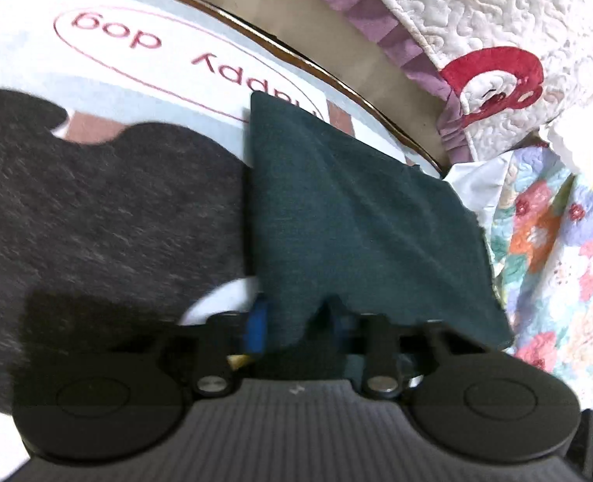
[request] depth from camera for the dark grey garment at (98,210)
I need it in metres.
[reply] approx. 0.113 m
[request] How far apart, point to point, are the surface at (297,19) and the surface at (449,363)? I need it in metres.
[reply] approx. 0.340 m
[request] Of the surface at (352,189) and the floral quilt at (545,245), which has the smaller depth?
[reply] the surface at (352,189)
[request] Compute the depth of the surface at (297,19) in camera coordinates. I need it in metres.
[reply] approx. 0.255 m
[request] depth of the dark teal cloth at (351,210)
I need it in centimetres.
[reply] approx. 19.9 cm
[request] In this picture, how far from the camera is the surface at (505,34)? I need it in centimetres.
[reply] approx. 22.5 cm
